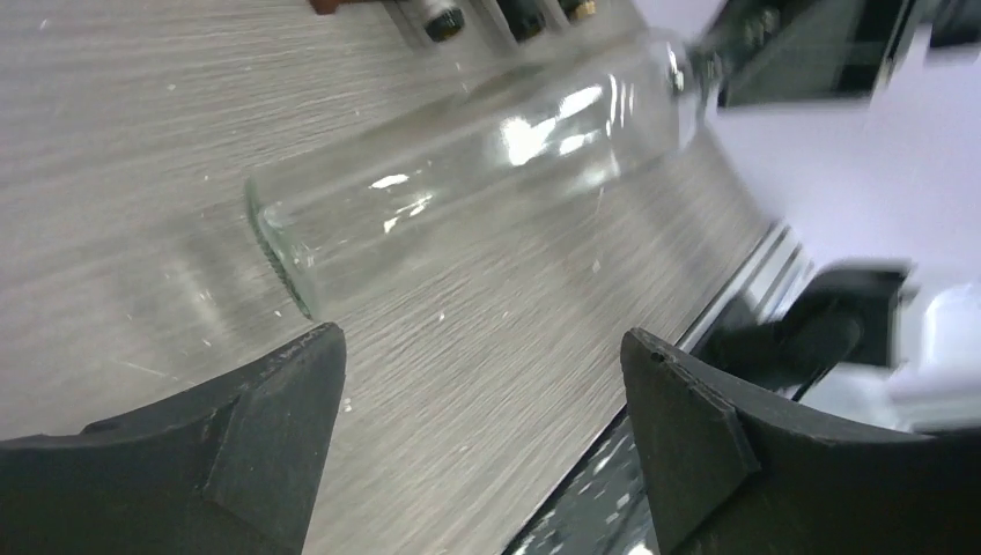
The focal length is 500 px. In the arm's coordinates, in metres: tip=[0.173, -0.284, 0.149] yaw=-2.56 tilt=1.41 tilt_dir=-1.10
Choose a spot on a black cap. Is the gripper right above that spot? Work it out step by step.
Black cap: pixel (444, 26)
Where the gripper would land: (339, 426)
Error right in the picture ≈ 0.019 m
Error up in the picture ≈ 0.267 m
Picture right, in the arm's axes = (cos(yaw), sin(yaw)) = (cos(-2.56), sin(-2.56)) = (-0.836, -0.549)
Picture up, in the arm's axes = (-sin(yaw), cos(yaw)) = (0.549, -0.836)
Move = error right · picture right + error up · picture up = 0.019 · (-0.836, -0.549) + 0.267 · (0.549, -0.836) = (0.131, -0.234) m
New position = tip + move = (0.173, -0.284) + (0.131, -0.234) = (0.304, -0.518) m
Length of the move = √(0.131² + (-0.234)²) = 0.268 m
Lined up (within 0.02 m)? 0.268 ≥ 0.02, so no
